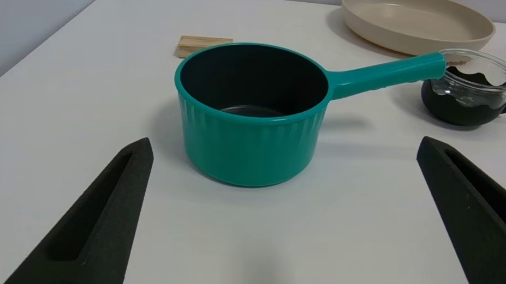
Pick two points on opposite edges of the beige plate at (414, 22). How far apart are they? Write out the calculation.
True size ≈ 20.1 cm
Opposite edges: (342, 12), (492, 35)
Apparent size = sqrt((492 - 342)^2 + (35 - 12)^2) = 152 px
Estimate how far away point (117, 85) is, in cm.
34.6
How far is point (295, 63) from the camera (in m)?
0.287
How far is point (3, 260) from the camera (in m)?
0.196
